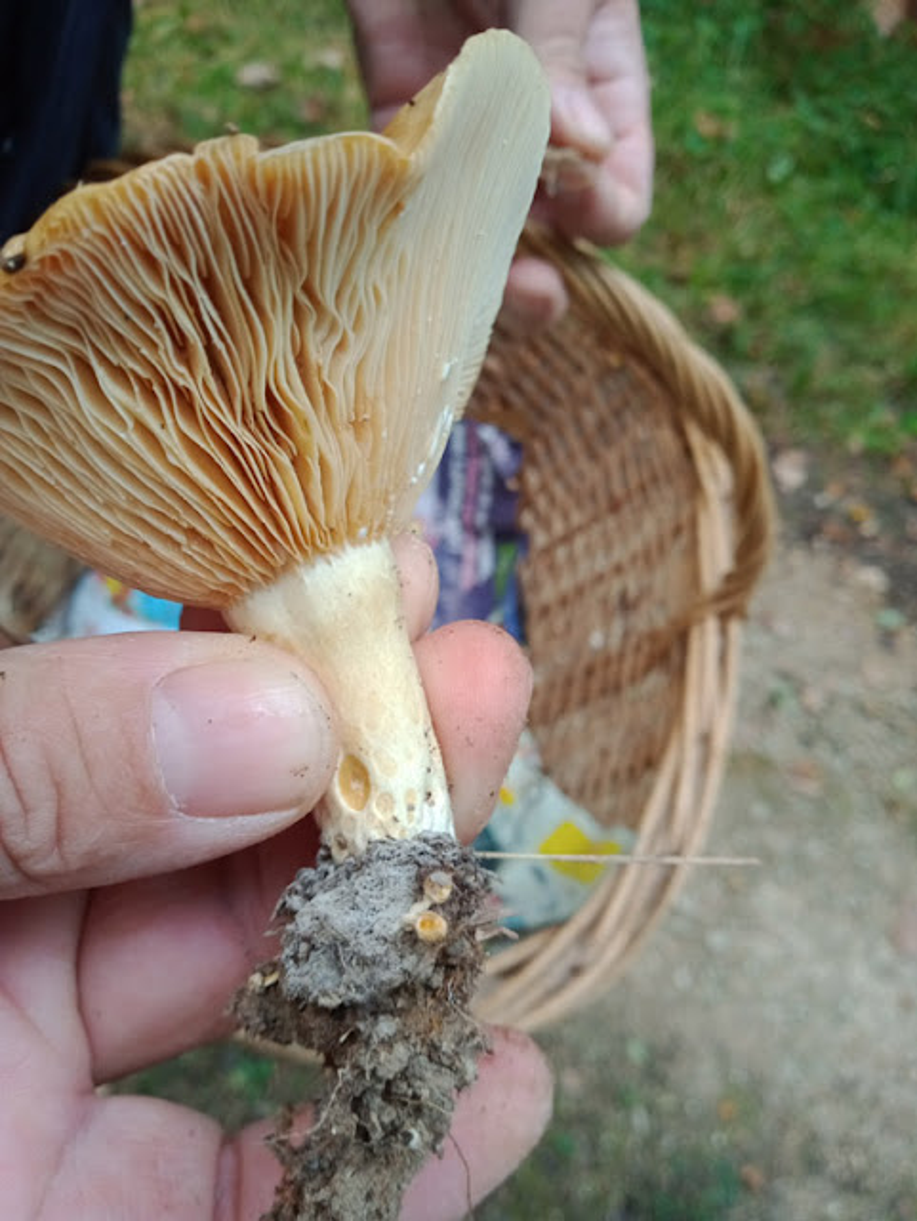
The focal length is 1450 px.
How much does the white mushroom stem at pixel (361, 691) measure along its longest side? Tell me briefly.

About 2.5 cm, I think.

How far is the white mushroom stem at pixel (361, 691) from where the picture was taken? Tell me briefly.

Around 12.5 cm.

